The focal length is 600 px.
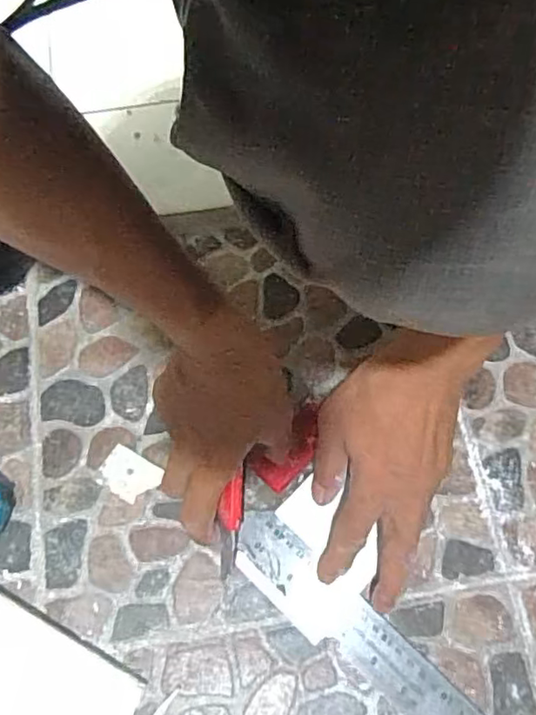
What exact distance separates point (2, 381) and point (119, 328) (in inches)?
4.02

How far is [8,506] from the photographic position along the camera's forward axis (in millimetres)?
449

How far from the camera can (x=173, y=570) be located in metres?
0.438

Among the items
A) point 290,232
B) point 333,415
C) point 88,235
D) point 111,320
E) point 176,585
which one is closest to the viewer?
point 290,232

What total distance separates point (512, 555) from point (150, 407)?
0.294 m

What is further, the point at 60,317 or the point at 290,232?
the point at 60,317

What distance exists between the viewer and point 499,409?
1.564 ft

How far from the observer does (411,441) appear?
0.371m

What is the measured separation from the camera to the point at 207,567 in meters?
0.438

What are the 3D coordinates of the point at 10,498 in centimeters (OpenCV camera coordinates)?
(-19.4, 10.6, 45.3)

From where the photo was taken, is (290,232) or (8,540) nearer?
(290,232)

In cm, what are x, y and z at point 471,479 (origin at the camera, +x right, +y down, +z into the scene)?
(15.4, 9.2, 45.9)

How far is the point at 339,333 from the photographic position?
0.495 m

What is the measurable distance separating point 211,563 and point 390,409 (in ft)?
0.582

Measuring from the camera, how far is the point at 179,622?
427 millimetres

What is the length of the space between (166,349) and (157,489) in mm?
112

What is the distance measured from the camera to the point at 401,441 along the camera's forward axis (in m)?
0.370

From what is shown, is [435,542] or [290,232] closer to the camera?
[290,232]

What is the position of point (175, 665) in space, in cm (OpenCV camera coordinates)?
(-6.4, 21.1, 41.8)

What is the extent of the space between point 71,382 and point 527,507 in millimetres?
366

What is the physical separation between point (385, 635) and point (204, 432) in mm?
189

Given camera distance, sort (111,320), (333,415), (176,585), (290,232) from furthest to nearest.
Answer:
(111,320), (176,585), (333,415), (290,232)

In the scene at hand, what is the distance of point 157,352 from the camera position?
49.2cm
